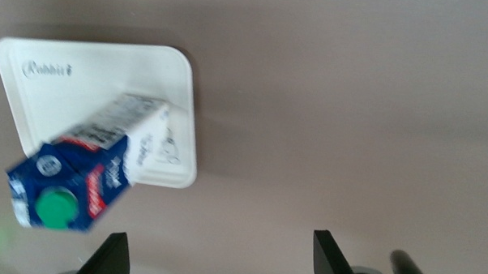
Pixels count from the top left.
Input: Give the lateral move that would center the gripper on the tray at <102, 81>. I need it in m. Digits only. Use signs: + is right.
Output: -0.19
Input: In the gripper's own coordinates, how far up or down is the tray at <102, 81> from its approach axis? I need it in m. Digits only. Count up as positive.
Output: 0.08
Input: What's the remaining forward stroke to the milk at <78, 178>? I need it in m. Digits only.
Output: 0.12
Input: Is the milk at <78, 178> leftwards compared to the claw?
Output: Yes.
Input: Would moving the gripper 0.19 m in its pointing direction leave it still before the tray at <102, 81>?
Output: Yes.
